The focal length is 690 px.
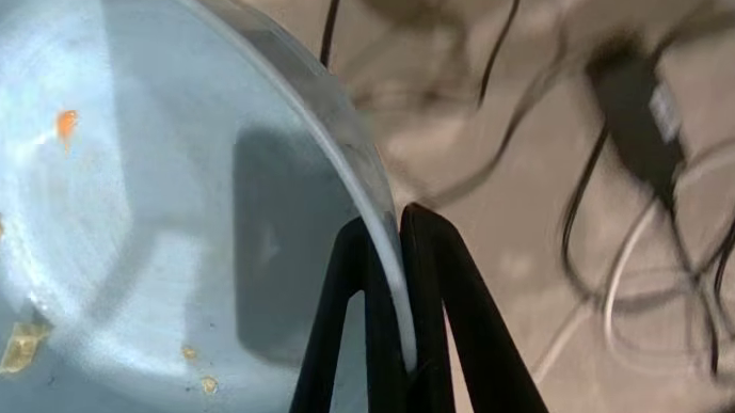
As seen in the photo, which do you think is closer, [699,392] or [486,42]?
[486,42]

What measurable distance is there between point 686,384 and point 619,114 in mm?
319

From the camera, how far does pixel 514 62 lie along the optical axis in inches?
22.25

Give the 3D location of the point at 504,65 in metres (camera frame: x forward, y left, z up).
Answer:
(0.566, -0.109, 0.112)

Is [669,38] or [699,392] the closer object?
[669,38]

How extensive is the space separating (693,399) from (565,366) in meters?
0.156

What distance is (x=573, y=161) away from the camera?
0.604 meters

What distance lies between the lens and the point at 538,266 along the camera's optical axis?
0.638m

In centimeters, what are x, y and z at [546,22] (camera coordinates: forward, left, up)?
(55.7, -14.0, 14.3)

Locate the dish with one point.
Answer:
[8,234]

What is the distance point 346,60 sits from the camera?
54.7 centimetres

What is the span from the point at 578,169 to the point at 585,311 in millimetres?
147

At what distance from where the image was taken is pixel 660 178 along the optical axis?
0.599m

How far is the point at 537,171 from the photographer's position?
0.603 meters

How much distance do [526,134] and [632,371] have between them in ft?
0.929

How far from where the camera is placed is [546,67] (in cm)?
57.0

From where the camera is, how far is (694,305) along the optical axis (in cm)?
67.5
